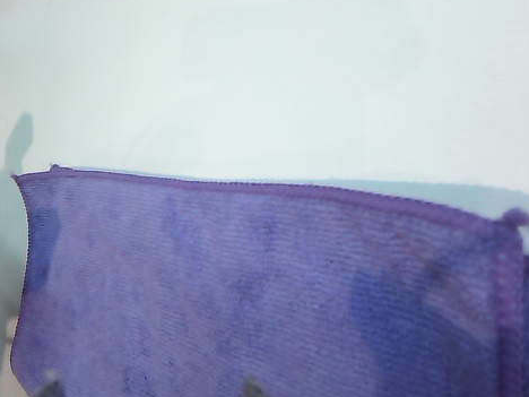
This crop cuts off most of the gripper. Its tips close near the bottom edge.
Q: Quick one: is the cloth @ 370,308 leftward of the tool tip? Yes or no?
A: No
Q: How far forward, along the gripper's axis, is the cloth @ 370,308 from the tips of the jaws in inches?
A: The cloth @ 370,308 is 1.7 in ahead.
